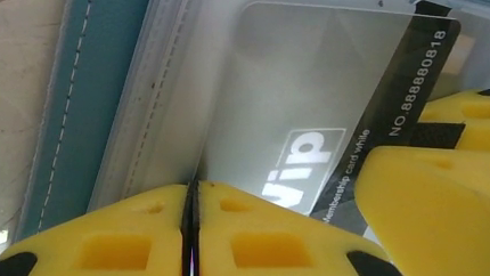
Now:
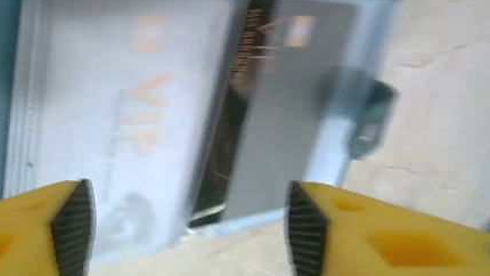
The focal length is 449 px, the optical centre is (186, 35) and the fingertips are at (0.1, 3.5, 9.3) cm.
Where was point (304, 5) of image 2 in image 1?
[470, 22]
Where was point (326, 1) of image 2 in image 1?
out of view
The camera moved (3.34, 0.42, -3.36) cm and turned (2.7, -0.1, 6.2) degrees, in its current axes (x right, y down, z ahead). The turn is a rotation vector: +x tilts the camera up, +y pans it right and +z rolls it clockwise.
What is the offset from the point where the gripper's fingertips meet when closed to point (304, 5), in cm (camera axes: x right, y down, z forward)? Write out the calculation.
Match in image 1: (470, 22)
Lens distortion: small
Without the rotation = (470, 22) rotated by (-2.7, 0.1, -6.2) degrees = (469, 13)
Parallax in x = 469 − 304 = 165 px
Pixels from centre = 469 − 186 = 283 px
Depth = (focal length × move right − pixels from centre × move ahead) ÷ parallax = (449 × 3.34 − 283 × (-3.36)) ÷ 165 = (1499.66 − (-950.88)) ÷ 165 = 2450.54 ÷ 165 = 14.9 cm
Right of the camera = (x − centre x) × depth ÷ focal length = (304 − 186) × 14.9 ÷ 449 = 3.9 cm
Down from the camera = (y − centre y) × depth ÷ focal length = (5 − 35) × 14.9 ÷ 449 = -1.0 cm
Offset = (right, down, depth) − fingertips = (3.9, -1.0, 14.9) − (0.1, 3.5, 9.3) = (3.8, -4.5, 5.6) cm
Between the fingers? no
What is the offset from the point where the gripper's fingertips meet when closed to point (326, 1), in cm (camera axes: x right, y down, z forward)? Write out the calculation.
Match in image 1: out of view, so can't triangulate
Estimated depth ≈ 15.1 cm
Right of the camera = (x − centre x) × depth ÷ focal length = (326 − 186) × 15.1 ÷ 449 = 4.7 cm
Down from the camera = (y − centre y) × depth ÷ focal length = (1 − 35) × 15.1 ÷ 449 = -1.1 cm
Offset = (right, down, depth) − fingertips = (4.7, -1.1, 15.1) − (0.1, 3.5, 9.3) = (4.6, -4.6, 5.8) cm
Between the fingers? no
